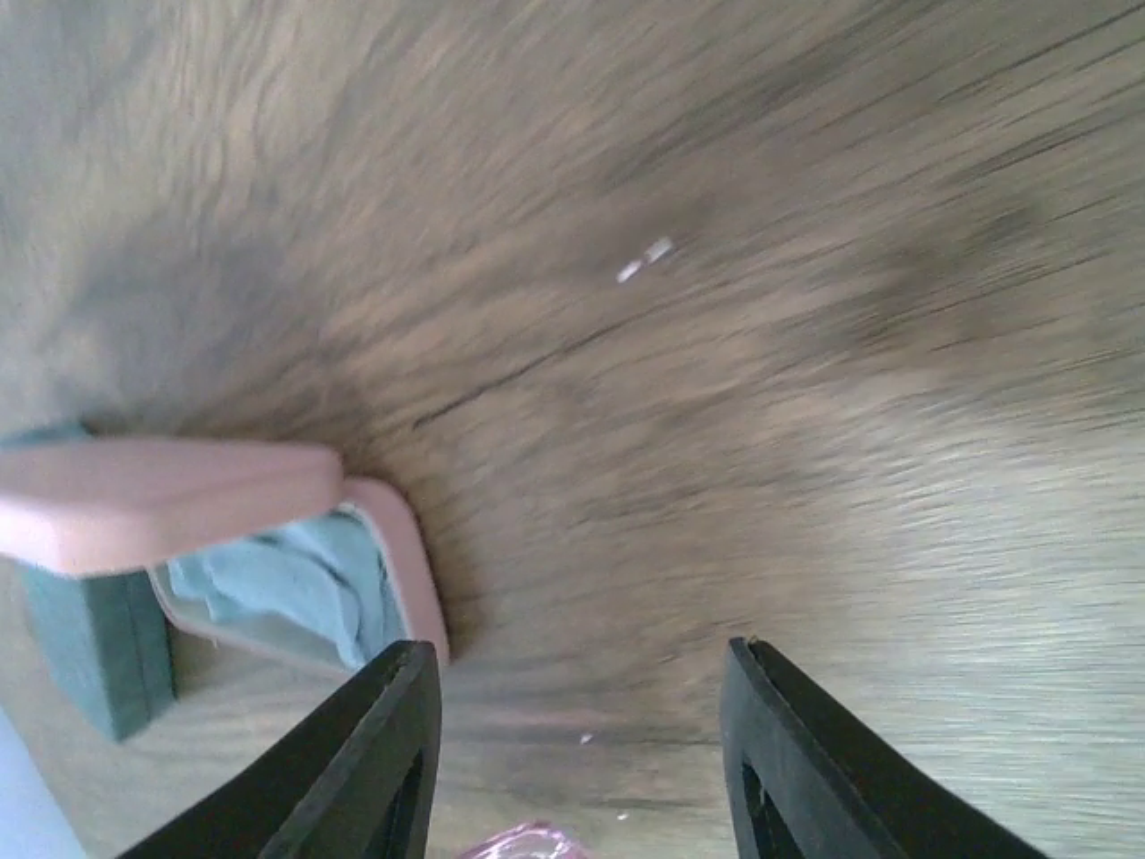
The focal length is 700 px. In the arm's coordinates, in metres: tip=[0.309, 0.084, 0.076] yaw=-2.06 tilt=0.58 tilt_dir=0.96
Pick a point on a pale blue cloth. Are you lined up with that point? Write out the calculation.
Pale blue cloth: pixel (312, 571)
Spot straight below the gripper: (748, 501)
Gap right in the picture: about -0.132 m
Gap up in the picture: about -0.056 m
Picture right, in the arm's axes = (cos(yaw), sin(yaw)) = (cos(-2.06), sin(-2.06)) = (-0.470, -0.883)
Picture up, in the arm's axes = (-sin(yaw), cos(yaw)) = (0.883, -0.470)
Move = gap right * picture right + gap up * picture up = -0.132 * (-0.470, -0.883) + (-0.056) * (0.883, -0.470) = (0.013, 0.143) m
Goal = tip + move = (0.309, 0.084) + (0.013, 0.143) = (0.322, 0.227) m
Length of the move = sqrt(0.013^2 + 0.143^2) = 0.144 m
Lined up (within 0.02 m)? 0.144 >= 0.02, so no
